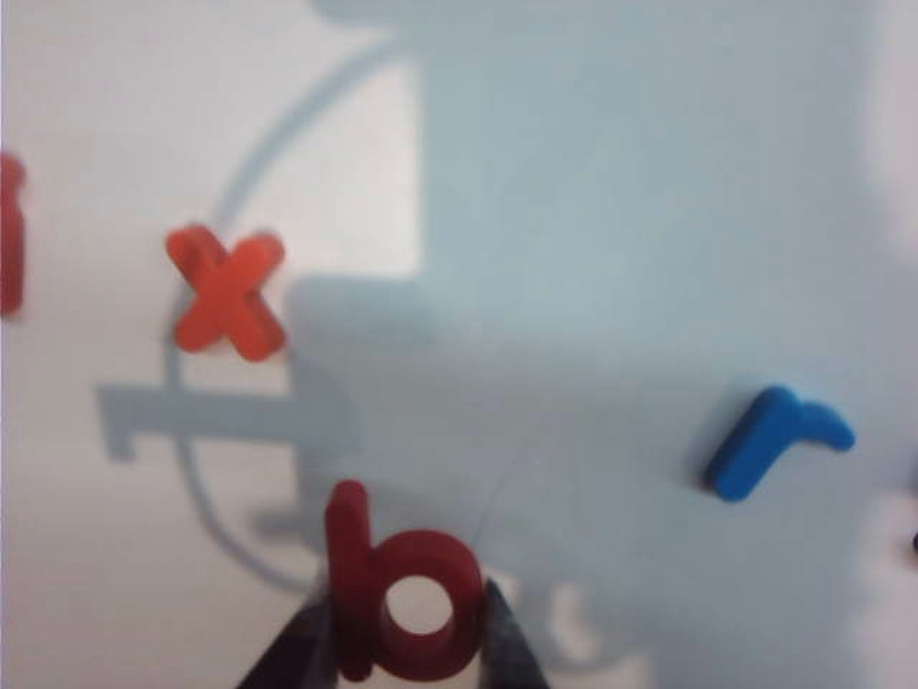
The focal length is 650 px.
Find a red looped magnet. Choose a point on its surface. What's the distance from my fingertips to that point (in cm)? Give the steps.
Where the fingertips would meet: at (406, 596), depth ≈ 9.6 cm
Red looped magnet: at (365, 570), depth ≈ 9.5 cm
Forward = object depth - fingertip depth = 9.5 - 9.6 = -0.1 cm
Right of the fingertips ≈ -0.6 cm
Down from the fingertips ≈ -0.4 cm
Straight-line distance = √(forward² + right² + down²) = √((-0.1)² + (-0.6)² + (-0.4)²) = 0.7 cm
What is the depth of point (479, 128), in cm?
11.1
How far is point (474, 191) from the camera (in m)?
0.114
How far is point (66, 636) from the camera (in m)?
0.162
